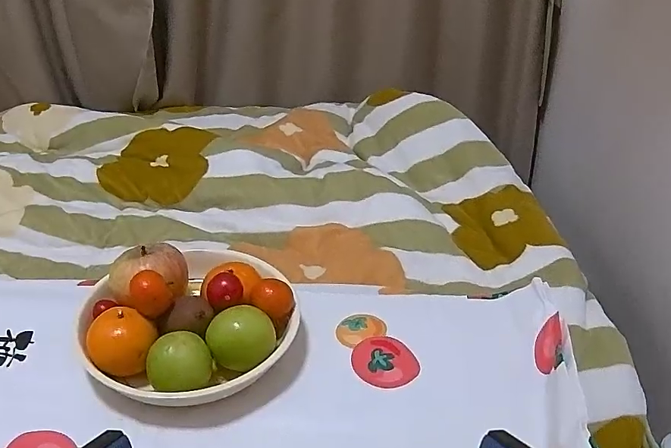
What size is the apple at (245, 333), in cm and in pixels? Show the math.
Physical size ~ 5.3 cm
Edges: (212, 353), (270, 320)
Size in the image = sqrt((270 - 212)**2 + (353 - 320)**2) = 67 px
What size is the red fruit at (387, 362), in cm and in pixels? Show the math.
Physical size ~ 5.9 cm
Edges: (351, 362), (418, 362)
Size in the image = 418 - 351 = 67 px
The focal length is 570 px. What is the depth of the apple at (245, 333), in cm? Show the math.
Distance = focal length * physical size / size in the image = 570 * 5.3 / 67 = 45.1 cm
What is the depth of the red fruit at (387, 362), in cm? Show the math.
Distance = focal length * physical size / size in the image = 570 * 5.9 / 67 = 50.2 cm
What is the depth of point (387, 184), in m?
1.028
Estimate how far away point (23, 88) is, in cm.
140.8
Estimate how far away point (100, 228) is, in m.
0.999
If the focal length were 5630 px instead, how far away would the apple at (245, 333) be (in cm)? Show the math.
Distance = focal length * physical size / size in the image = 5630 * 5.3 / 67 = 445.4 cm
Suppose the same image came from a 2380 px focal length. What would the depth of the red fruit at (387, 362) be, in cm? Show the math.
Distance = focal length * physical size / size in the image = 2380 * 5.9 / 67 = 209.6 cm
